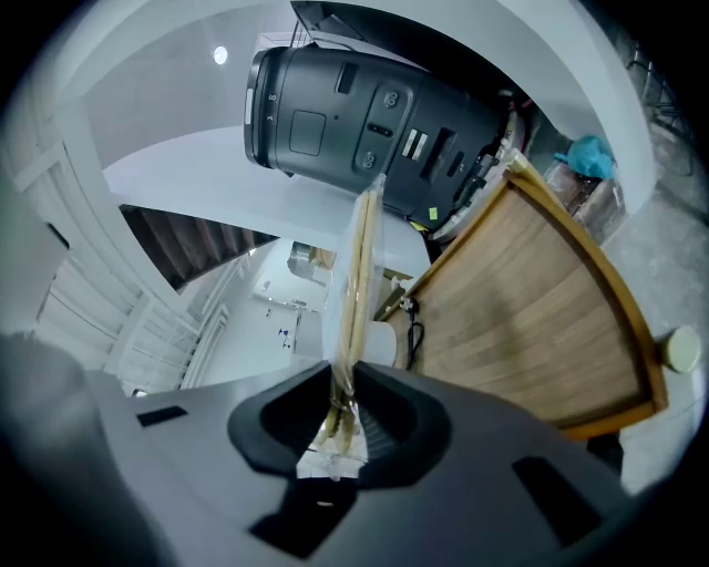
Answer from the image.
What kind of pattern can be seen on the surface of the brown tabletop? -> The tabletop has a wood-grain pattern of light brown planks or strips.
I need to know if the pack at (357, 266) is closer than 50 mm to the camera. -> no
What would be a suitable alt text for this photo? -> A fisheye view from a gripper holding a clear plastic packet of thin sticks, with a wooden table and a large black case-like object in a white-walled room.
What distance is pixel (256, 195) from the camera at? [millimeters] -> 702 mm
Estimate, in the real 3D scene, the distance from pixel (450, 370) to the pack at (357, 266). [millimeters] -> 234 mm
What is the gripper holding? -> Thin tan sticks in clear plastic wrapping
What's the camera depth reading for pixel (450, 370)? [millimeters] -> 218 mm
